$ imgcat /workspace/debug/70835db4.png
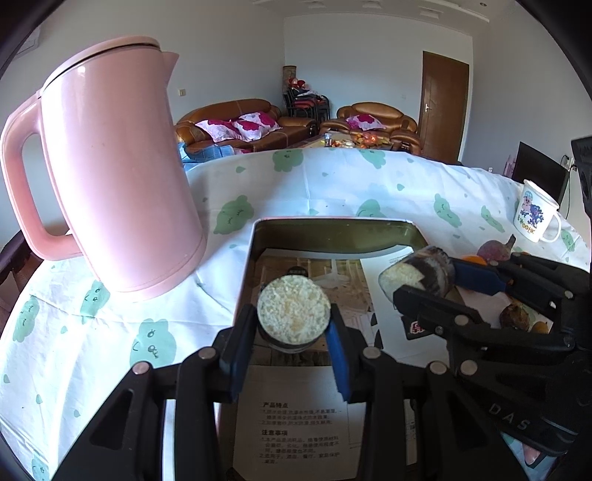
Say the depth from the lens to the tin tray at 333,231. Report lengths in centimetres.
20.4 centimetres

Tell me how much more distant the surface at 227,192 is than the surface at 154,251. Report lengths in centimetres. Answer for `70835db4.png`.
11.2 centimetres

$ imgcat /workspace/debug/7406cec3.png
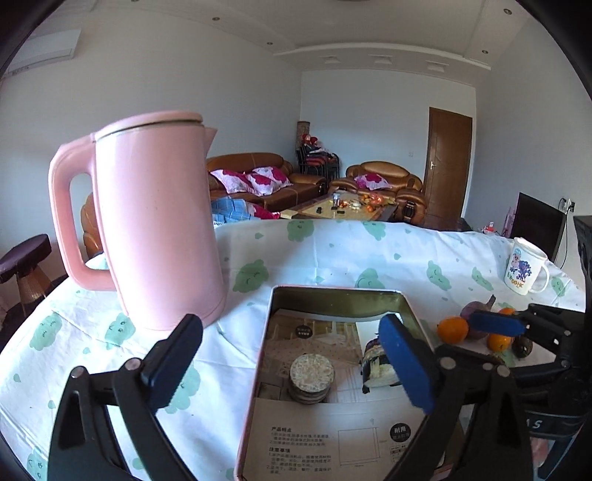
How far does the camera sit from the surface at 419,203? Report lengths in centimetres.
286.0 centimetres

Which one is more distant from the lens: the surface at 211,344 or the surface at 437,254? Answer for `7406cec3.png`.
the surface at 437,254

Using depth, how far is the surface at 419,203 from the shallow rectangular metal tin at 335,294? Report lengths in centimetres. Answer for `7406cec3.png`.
328.8 centimetres

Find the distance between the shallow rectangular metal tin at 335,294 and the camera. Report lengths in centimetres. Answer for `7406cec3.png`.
24.4 centimetres

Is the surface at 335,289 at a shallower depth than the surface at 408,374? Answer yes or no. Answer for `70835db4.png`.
no

